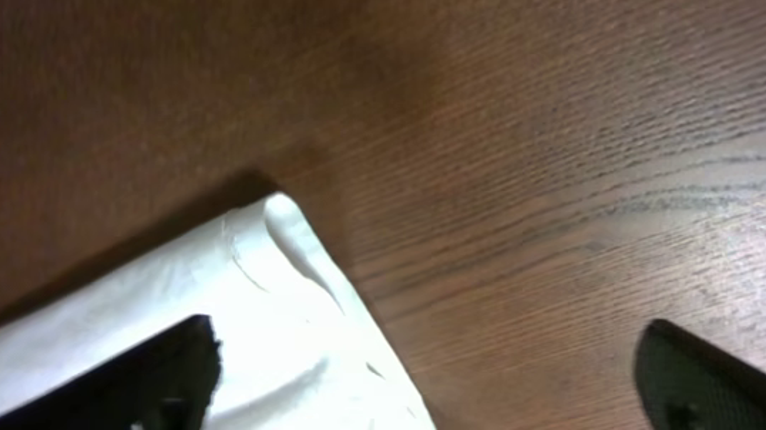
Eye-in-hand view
> How far forward, along the gripper's axis, is the white cloth @ <315, 375> from the tips of the jaws in mm?
69 millimeters.
> Move the jaws to point at the white cloth @ <315, 375>: how far each way in mm?
Left: 48 millimeters and down: 88 millimeters.
